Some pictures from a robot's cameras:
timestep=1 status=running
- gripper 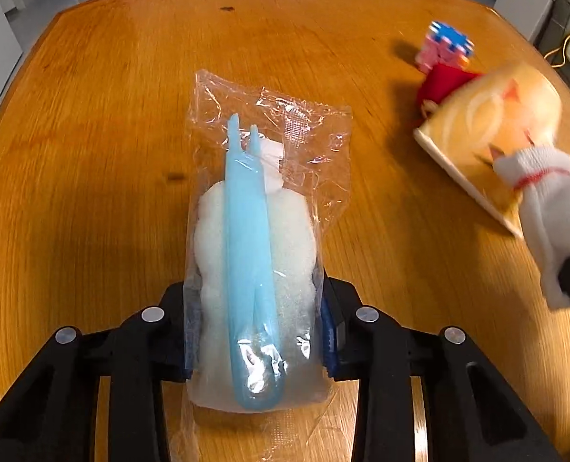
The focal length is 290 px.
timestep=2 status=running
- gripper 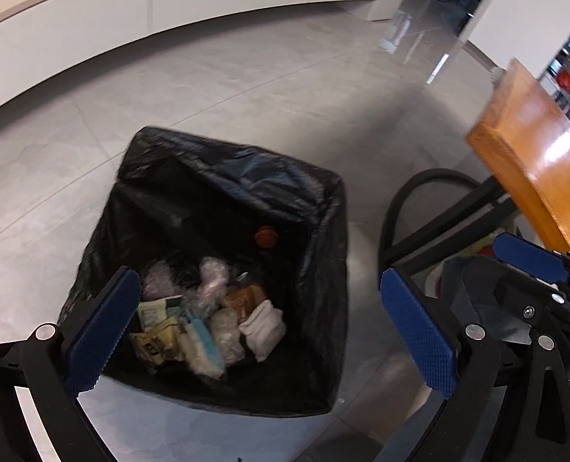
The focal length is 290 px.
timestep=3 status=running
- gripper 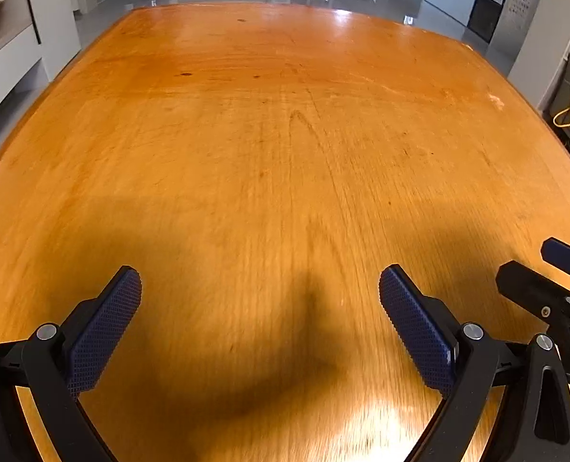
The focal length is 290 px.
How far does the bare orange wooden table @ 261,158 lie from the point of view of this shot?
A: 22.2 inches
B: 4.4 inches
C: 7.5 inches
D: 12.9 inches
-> C
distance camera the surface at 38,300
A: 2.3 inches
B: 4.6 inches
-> B
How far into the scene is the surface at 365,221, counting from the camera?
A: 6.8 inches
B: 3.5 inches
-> A
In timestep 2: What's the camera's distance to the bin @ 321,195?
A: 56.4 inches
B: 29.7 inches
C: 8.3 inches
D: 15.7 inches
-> D
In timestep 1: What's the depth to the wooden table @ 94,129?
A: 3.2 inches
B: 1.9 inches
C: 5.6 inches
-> C
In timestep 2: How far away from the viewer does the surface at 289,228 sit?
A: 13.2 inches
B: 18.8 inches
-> B
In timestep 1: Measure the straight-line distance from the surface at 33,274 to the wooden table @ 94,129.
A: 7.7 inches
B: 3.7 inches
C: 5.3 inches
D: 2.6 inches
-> B
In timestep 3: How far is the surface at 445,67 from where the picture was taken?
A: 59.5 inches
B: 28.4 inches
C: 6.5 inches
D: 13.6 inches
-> D
